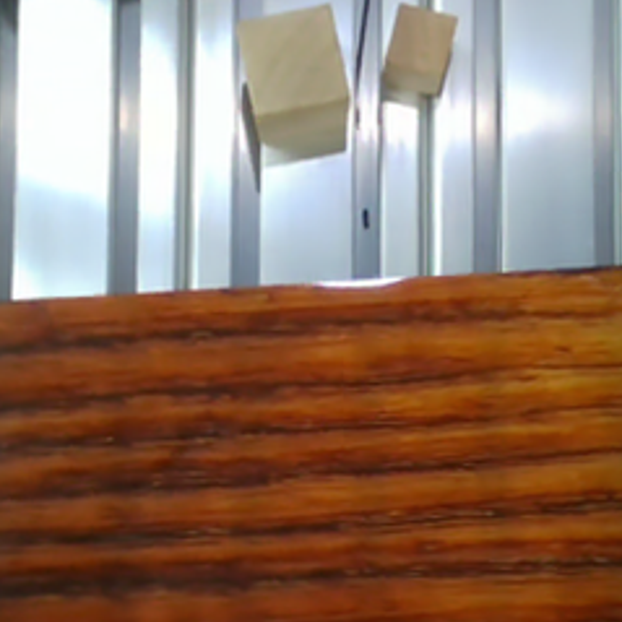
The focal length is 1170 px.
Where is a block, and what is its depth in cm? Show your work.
Location: (287, 42)
Edge pixels: (283, 13), (311, 156)
Size in the image = √((311 - 283)² + (156 - 13)²) = 146 px
Actual size ≈ 4.7 cm
Depth = focal length · actual size / size in the image = 1170 · 4.7 / 146 = 37.7 cm
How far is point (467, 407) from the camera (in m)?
0.381
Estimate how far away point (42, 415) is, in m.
0.379
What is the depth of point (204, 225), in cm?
38.7
